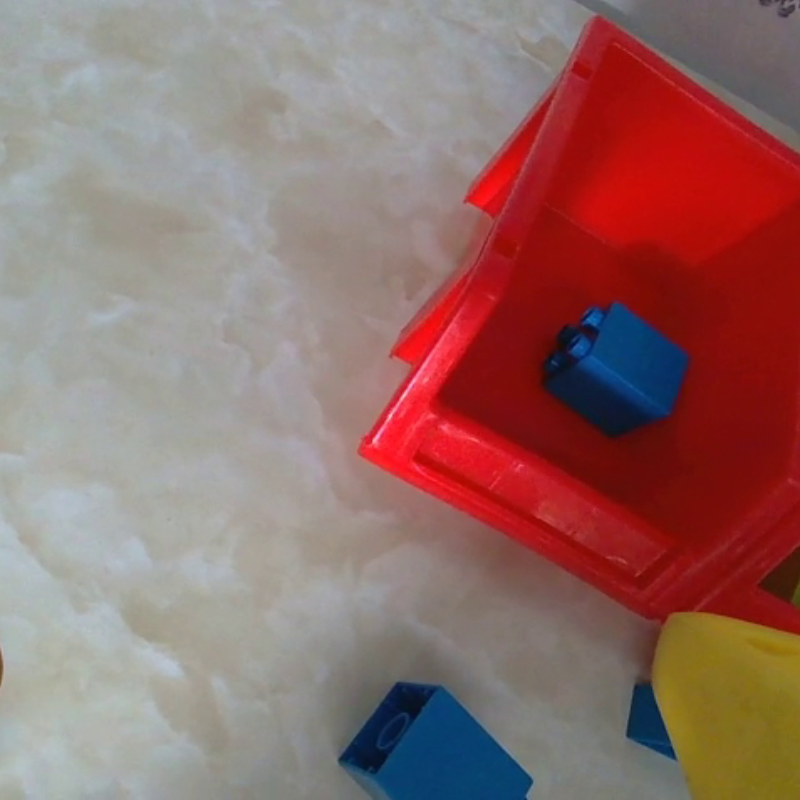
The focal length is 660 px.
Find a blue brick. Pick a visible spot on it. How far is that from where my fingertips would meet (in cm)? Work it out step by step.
Where the fingertips would meet: pixel (326, 643), depth: about 9.4 cm
Blue brick: pixel (614, 368), depth: about 24.7 cm
Ahead = object depth - fingertip depth = 24.7 - 9.4 = 15.3 cm
Right of the fingertips: about 11.0 cm
Down from the fingertips: about -4.7 cm
Distance = sqrt(ahead^2 + right^2 + down^2) = sqrt(15.3^2 + 11.0^2 + (-4.7)^2) = 19.4 cm
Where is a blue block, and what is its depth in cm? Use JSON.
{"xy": [433, 750], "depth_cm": 18.2}
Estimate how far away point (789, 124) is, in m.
0.424
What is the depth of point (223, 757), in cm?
19.5
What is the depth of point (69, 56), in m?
0.264
